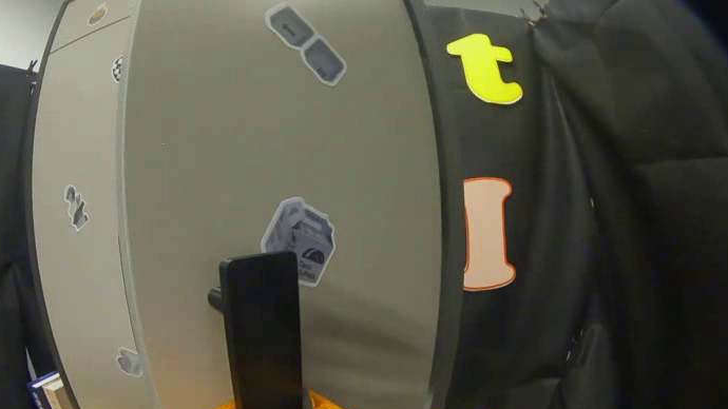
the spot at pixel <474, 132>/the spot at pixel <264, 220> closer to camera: the spot at pixel <264, 220>
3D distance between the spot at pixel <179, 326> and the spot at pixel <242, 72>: 11.4 centimetres
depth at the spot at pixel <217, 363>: 10.4 centimetres
